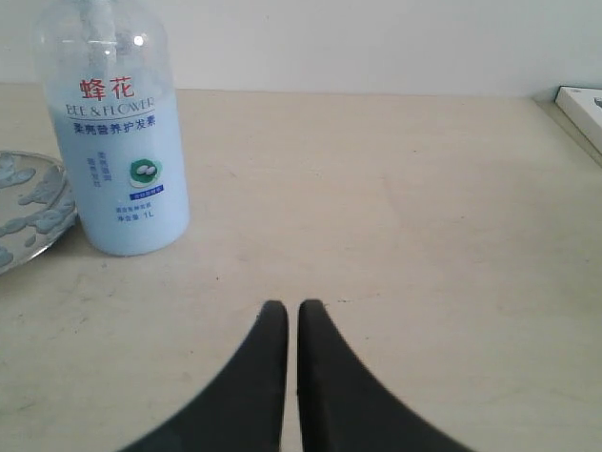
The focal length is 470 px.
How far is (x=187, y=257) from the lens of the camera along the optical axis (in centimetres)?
38.8

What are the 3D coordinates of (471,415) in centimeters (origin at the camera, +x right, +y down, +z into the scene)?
(10.2, 11.3, 28.9)

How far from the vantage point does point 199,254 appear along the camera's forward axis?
0.392 m

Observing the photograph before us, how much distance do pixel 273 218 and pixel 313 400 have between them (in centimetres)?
35.8

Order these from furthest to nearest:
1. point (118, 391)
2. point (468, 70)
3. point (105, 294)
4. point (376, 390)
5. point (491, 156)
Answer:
1. point (468, 70)
2. point (491, 156)
3. point (105, 294)
4. point (118, 391)
5. point (376, 390)

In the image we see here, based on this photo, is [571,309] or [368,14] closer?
[571,309]

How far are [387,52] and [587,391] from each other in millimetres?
473

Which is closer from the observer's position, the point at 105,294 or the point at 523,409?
the point at 523,409

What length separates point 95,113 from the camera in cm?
30.8

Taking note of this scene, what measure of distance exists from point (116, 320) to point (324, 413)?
299mm

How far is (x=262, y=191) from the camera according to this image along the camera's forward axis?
0.468m

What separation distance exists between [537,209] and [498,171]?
71 mm

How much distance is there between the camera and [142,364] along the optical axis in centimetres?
30.8

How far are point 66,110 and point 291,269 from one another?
7.83 inches

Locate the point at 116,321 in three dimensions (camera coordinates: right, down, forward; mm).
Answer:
(-130, 67, 335)

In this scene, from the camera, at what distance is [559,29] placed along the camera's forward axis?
2.002ft

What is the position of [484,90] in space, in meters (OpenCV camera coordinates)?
(0.260, -0.193, 0.666)

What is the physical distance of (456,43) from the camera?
620 mm

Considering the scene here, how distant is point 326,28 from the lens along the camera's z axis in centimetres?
60.5

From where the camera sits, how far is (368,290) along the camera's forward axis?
0.365 metres

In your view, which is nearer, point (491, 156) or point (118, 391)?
point (118, 391)

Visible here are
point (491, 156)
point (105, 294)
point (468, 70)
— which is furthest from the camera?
point (468, 70)

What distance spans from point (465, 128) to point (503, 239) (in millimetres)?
223
